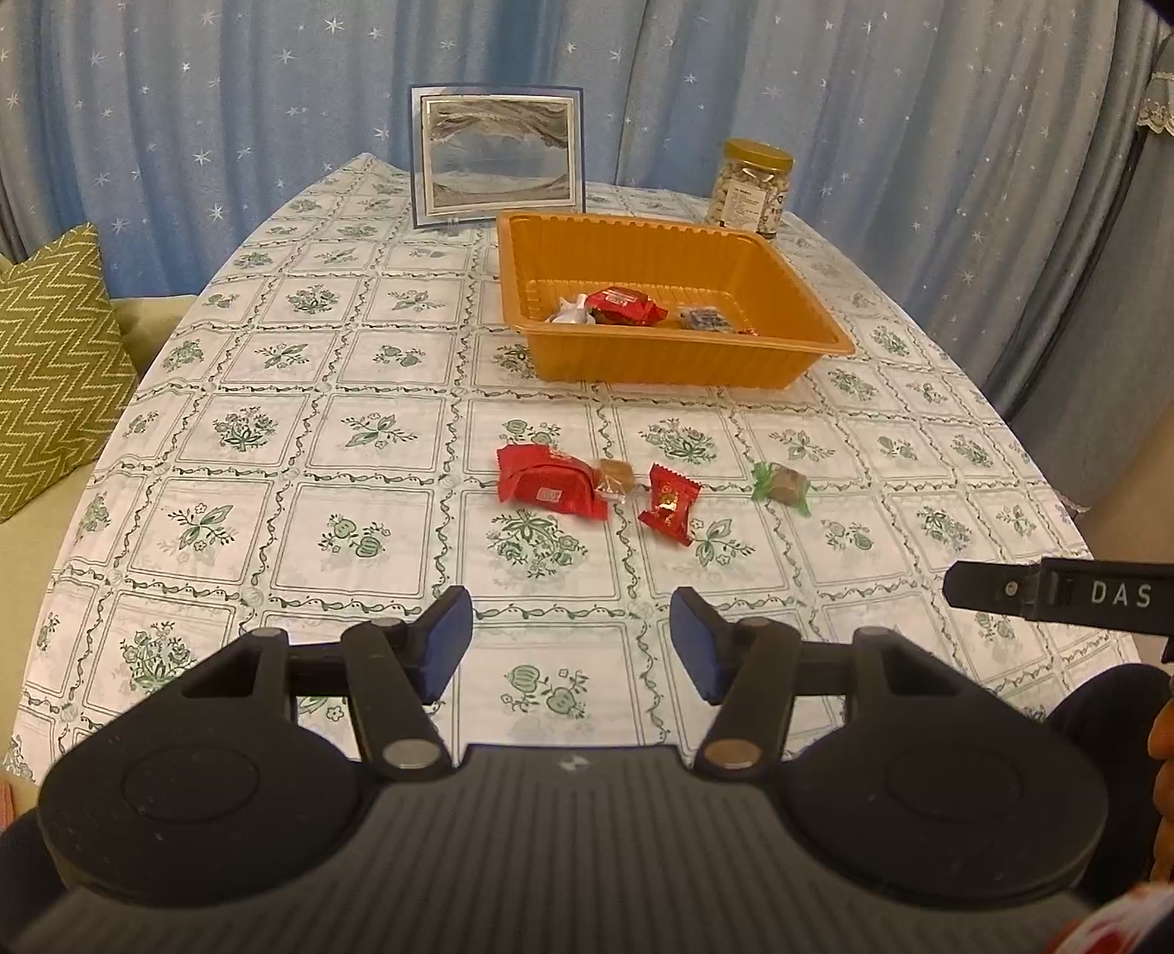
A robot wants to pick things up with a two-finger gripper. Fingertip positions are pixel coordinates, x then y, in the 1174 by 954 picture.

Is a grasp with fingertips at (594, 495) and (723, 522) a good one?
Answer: No

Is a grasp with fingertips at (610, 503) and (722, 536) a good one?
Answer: No

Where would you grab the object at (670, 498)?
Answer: [[650, 567], [684, 462]]

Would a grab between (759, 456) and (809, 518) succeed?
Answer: Yes

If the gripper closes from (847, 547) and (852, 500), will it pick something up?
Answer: No

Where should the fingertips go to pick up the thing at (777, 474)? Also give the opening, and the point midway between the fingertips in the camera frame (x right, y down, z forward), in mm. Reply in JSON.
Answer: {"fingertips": [[781, 454], [781, 524]], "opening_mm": 66, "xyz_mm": [137, 15, 341]}

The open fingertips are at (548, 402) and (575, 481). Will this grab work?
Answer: No

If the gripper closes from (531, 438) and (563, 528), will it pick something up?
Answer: Yes

